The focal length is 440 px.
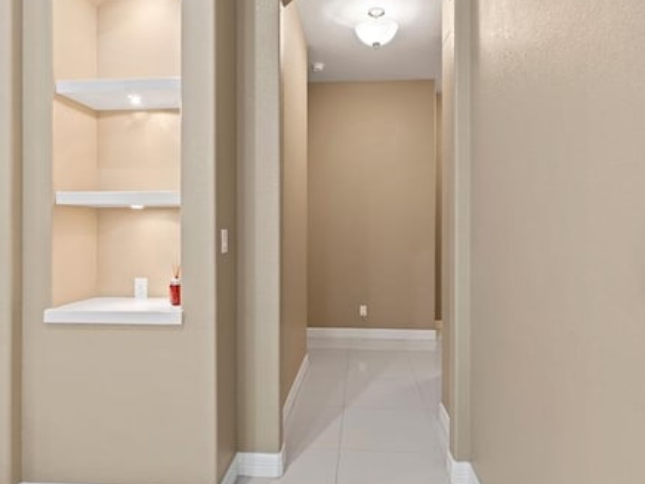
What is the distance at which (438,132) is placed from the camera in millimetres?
5617

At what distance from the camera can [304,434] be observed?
281cm

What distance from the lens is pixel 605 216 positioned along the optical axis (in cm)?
101

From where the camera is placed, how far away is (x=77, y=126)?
2.22 m

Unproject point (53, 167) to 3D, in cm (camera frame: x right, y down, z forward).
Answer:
(-122, -34, 204)

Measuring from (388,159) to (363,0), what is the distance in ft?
6.77

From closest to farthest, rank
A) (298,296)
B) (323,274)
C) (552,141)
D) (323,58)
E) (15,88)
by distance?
(552,141)
(15,88)
(298,296)
(323,58)
(323,274)

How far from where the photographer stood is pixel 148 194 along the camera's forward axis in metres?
2.02

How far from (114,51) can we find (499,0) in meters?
1.94

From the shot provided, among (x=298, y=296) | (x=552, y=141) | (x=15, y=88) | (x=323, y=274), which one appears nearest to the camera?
(x=552, y=141)

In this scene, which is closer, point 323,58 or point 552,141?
point 552,141

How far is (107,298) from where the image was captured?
2.40 m

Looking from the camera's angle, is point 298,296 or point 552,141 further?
point 298,296

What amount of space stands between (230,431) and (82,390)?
2.31 ft

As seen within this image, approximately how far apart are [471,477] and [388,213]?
3.29m

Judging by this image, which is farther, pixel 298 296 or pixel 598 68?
pixel 298 296

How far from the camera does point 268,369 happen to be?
2.32 m

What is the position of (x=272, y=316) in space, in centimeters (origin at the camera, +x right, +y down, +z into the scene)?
(-25, 38, 231)

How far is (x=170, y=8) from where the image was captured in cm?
232

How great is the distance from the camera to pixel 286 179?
116 inches

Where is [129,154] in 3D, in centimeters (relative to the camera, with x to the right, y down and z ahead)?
(-103, -47, 237)

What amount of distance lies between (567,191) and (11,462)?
2.47 m

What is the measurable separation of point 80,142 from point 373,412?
247 centimetres
